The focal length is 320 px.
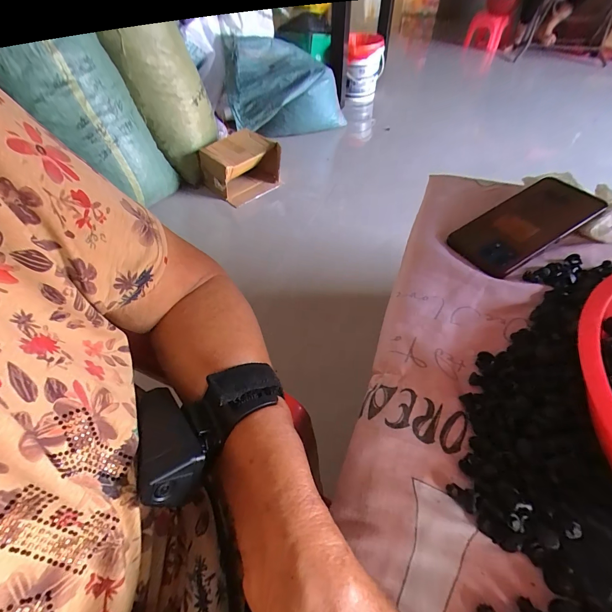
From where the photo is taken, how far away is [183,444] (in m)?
0.183

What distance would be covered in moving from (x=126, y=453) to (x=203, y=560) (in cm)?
10.3

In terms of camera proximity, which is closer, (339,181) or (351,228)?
(339,181)

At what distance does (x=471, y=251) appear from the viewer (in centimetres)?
34.6

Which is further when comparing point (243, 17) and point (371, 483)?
point (243, 17)

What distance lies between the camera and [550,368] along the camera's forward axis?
0.817 ft

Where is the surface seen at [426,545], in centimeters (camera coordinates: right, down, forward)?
(7.4, 14.6, 19.8)

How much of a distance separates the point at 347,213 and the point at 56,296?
1150mm

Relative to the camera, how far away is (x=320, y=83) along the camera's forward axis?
916mm

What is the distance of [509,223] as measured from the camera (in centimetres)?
35.4

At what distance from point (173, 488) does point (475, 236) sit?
0.357m

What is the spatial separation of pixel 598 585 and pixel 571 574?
12 millimetres

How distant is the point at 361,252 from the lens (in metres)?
1.363

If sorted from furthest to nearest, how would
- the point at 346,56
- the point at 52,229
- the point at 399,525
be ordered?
the point at 346,56, the point at 399,525, the point at 52,229

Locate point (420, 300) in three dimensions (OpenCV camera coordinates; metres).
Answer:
(0.111, -0.005, 0.314)

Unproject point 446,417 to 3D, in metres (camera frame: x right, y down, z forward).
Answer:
(0.106, 0.084, 0.246)

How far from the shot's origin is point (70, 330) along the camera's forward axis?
18.4 cm

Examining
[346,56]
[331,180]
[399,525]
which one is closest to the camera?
[399,525]

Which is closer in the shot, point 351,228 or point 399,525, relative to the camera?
point 399,525

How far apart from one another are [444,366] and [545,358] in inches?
2.98

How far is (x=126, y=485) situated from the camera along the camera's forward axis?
0.169 m

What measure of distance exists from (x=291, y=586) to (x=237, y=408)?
91mm

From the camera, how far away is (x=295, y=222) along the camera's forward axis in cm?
134.0
